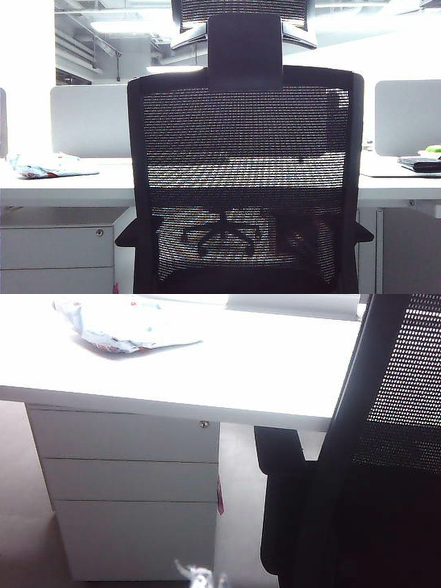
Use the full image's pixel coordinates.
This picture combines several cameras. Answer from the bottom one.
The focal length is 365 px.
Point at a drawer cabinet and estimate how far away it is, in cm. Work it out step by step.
Pixel: (127, 490)
Opposite edges: (49, 492), (216, 496)
Apparent size = √((216 - 49)² + (496 - 492)²) = 167 px
Actual size ≈ 39.8 cm
Distance from the camera = focal length · actual size / apparent size = 365 · 39.8 / 167 = 87.0 cm
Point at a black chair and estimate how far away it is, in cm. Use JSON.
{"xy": [411, 490], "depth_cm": 49.5}
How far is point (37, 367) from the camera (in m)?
0.566
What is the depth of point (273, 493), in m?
0.628
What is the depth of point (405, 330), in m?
0.363
